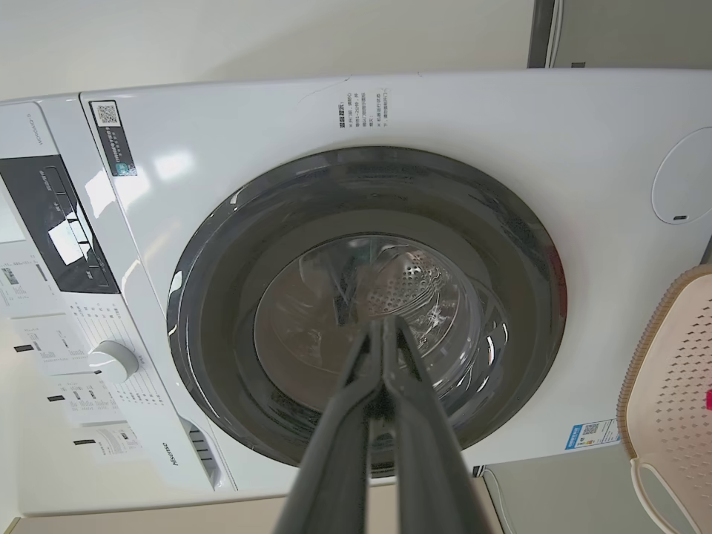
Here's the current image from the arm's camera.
the laundry basket seen at (677,371) z-depth - 39.2cm
distance camera to the surface at (24,205) - 42.4cm
depth to the surface at (105,328) - 48.9cm
the surface at (50,60) farther than the surface at (327,339) by - 26.5cm
the surface at (271,142) distance from viewpoint - 38.4cm
